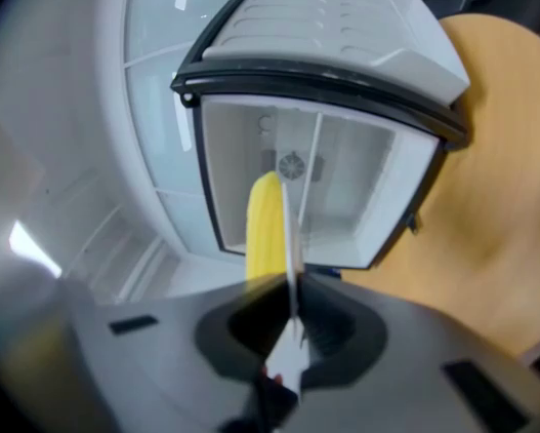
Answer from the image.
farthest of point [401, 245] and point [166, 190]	Point [166, 190]
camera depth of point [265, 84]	15 centimetres
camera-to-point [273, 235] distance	14 centimetres
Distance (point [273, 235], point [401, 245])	36 centimetres
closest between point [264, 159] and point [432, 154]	Point [432, 154]
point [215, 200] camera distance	33 centimetres
